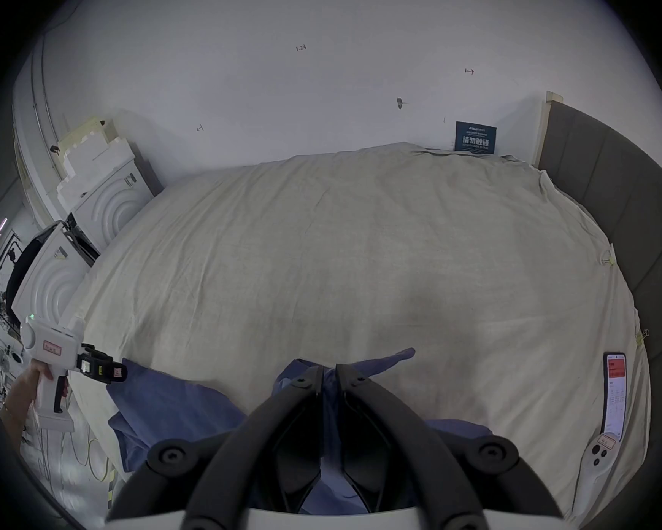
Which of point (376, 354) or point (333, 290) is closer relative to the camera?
point (376, 354)

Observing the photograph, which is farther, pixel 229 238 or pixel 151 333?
pixel 229 238

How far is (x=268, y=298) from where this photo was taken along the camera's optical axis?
0.34m

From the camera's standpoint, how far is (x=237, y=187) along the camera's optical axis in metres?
0.71

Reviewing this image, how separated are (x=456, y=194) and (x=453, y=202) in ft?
0.14

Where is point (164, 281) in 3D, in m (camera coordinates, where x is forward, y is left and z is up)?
(0.431, 0.412, -0.037)

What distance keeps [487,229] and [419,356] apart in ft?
0.94

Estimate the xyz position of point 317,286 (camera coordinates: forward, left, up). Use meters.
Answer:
(0.342, 0.022, -0.034)

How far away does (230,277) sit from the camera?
0.39 metres

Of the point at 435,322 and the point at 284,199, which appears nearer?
the point at 435,322

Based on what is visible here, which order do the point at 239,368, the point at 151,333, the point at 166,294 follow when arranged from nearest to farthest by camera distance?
the point at 239,368 < the point at 151,333 < the point at 166,294

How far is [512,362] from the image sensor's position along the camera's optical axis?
0.19m

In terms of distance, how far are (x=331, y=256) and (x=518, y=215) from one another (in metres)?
0.42

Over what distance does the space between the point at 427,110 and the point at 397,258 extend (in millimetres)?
687

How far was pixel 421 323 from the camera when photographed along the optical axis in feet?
0.87

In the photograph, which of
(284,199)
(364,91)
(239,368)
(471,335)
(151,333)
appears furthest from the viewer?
(364,91)

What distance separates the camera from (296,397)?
0.244ft

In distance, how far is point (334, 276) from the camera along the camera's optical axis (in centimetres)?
34.9

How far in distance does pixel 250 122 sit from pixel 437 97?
79.6 centimetres

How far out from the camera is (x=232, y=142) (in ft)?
3.00

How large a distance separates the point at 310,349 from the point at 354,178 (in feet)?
1.57

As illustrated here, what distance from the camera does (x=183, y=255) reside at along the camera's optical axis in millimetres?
484

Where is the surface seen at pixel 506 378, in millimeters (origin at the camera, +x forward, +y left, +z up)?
(184, -218, -137)
